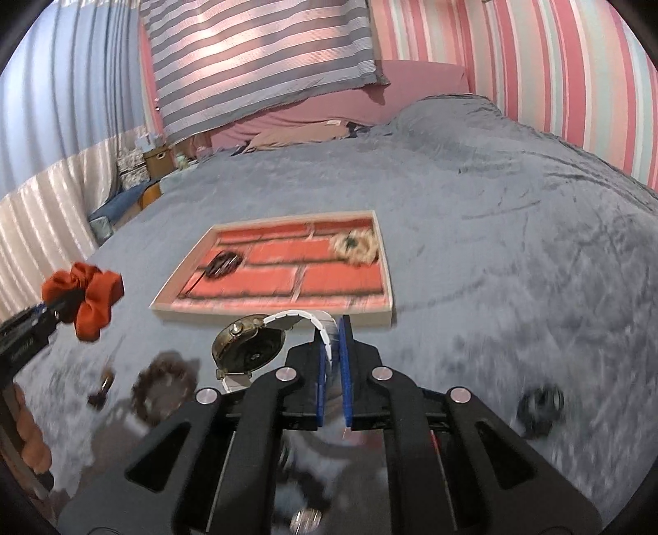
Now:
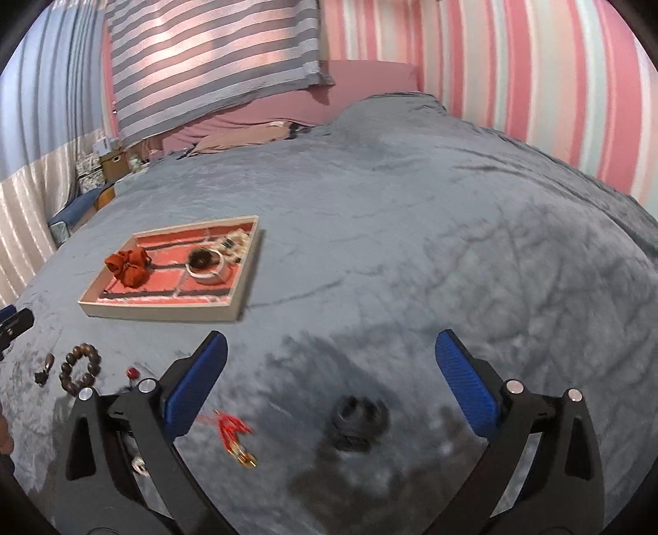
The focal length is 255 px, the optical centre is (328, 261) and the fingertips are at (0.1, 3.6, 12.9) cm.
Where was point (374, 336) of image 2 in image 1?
[530, 332]
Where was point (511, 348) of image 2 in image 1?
[625, 336]
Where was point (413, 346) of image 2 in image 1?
[561, 339]
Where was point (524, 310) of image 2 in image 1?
[629, 304]
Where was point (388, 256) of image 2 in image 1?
[516, 256]
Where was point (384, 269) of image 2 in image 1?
[517, 269]
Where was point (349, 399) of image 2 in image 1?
[538, 392]
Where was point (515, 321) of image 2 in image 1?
[624, 313]
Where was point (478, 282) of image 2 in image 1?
[595, 280]
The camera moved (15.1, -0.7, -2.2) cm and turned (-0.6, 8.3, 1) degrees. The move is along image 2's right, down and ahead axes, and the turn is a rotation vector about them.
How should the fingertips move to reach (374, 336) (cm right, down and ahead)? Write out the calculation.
Same point in image 1: (530, 332)
Lens distortion: too large to triangulate
Estimated depth ≈ 27.1 cm
Right of the camera ≈ 5.0 cm
Down from the camera ≈ 8.3 cm
From the fingertips = (right, down, depth) - fingertips = (5.0, 8.3, 27.1) - (0.1, 3.6, 12.9) = (4.9, 4.7, 14.2) cm
Is that point where the fingertips would close? no
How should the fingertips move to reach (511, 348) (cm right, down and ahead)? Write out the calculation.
Same point in image 1: (625, 336)
Lens distortion: too large to triangulate
Estimated depth ≈ 20.0 cm
Right of the camera ≈ 18.8 cm
Down from the camera ≈ 8.9 cm
From the fingertips = (right, down, depth) - fingertips = (18.8, 8.9, 20.0) - (0.1, 3.6, 12.9) = (18.7, 5.3, 7.1) cm
Is that point where the fingertips would close? no
